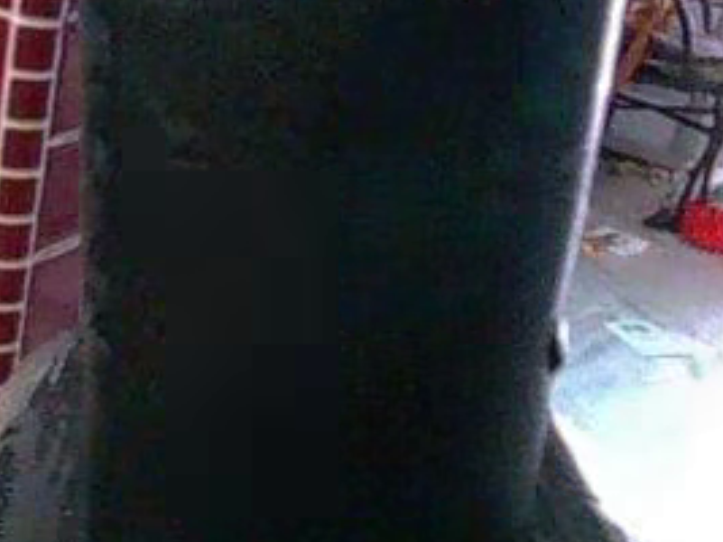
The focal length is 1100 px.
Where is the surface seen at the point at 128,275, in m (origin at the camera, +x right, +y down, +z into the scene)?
(-0.012, 0.000, 0.055)

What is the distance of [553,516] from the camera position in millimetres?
67

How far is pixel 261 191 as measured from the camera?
0.053m

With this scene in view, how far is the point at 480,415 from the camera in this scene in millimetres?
58

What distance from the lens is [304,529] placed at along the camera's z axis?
0.182 feet

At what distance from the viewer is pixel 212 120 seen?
53 millimetres

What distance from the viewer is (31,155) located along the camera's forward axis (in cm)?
36.2

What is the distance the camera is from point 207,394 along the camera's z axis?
0.178 feet

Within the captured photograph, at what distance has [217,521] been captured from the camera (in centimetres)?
5.5

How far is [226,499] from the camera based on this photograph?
55 millimetres
